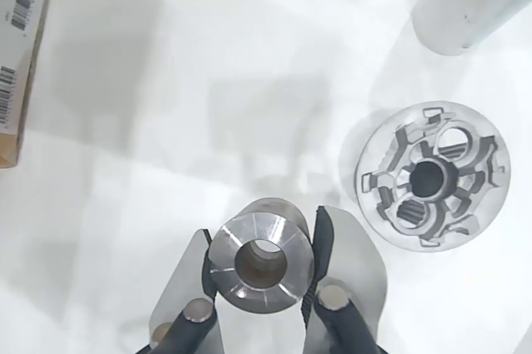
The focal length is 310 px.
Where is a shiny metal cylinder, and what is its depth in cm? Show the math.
Pixel: (267, 235)
Opposite edges: (211, 267), (310, 246)
Apparent size = sqrt((310 - 211)**2 + (267 - 246)**2) = 101 px
Actual size ~ 3.6 cm
Depth = focal length * actual size / apparent size = 310 * 3.6 / 101 = 11.0 cm
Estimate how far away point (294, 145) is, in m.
0.178
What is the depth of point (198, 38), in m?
0.173
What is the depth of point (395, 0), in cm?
15.7
